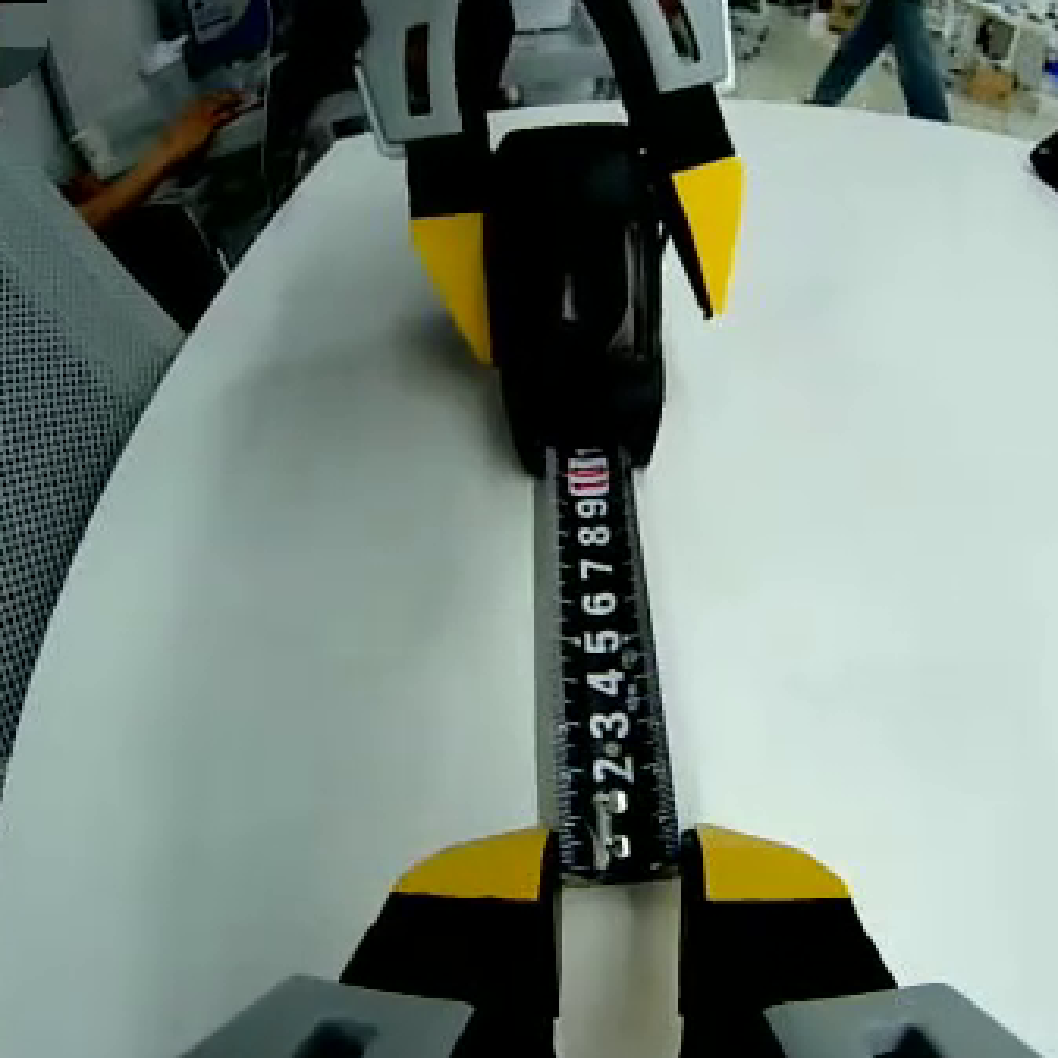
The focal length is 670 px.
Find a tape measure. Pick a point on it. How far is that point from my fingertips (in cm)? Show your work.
Where the fingertips would meet: at (644, 805), depth ≈ 12.5 cm
Tape measure: at (610, 748), depth ≈ 13.1 cm
Forward = object depth - fingertip depth = 13.1 - 12.5 = 0.6 cm
Right of the fingertips ≈ -0.7 cm
Down from the fingertips ≈ -1.1 cm
Total distance = √(forward² + right² + down²) = √(0.6² + (-0.7)² + (-1.1)²) = 1.4 cm
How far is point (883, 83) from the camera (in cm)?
300.6
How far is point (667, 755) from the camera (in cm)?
13.1
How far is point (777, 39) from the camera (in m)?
3.580
